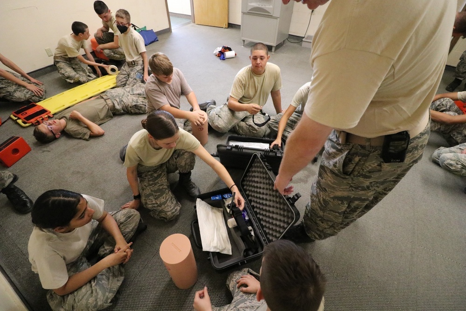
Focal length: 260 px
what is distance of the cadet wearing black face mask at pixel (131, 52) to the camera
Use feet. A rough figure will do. around 9ft
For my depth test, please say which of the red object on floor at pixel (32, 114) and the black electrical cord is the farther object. the black electrical cord
